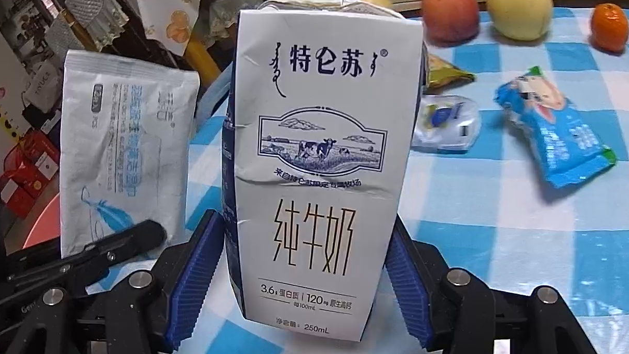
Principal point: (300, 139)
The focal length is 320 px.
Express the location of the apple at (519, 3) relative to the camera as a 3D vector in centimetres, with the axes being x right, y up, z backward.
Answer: (21.8, 13.3, -25.0)
